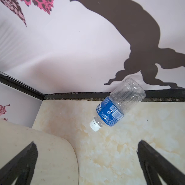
How far apart are the jaw tips and the blue-labelled bottle at pixel 113,110? Roughly is fine.
Answer:
about 0.18 m
